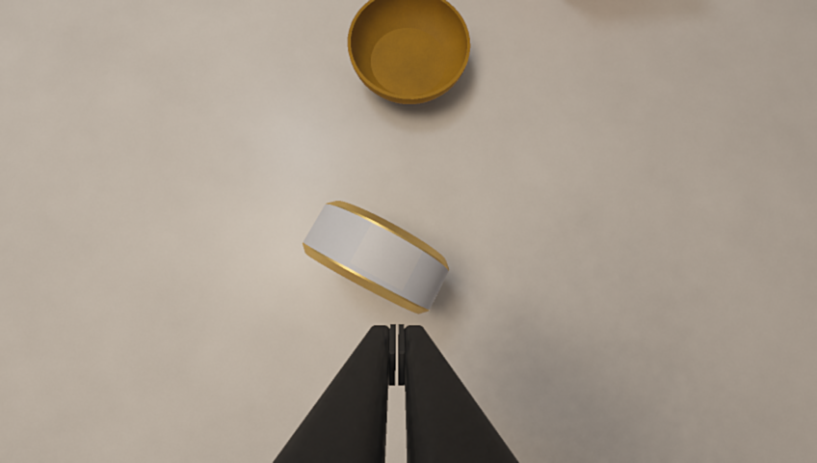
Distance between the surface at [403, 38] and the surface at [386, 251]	195mm
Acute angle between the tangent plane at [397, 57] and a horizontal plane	0°
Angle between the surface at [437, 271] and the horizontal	57°
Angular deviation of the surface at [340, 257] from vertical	73°
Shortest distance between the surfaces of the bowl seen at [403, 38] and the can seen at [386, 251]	89mm
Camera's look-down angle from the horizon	81°
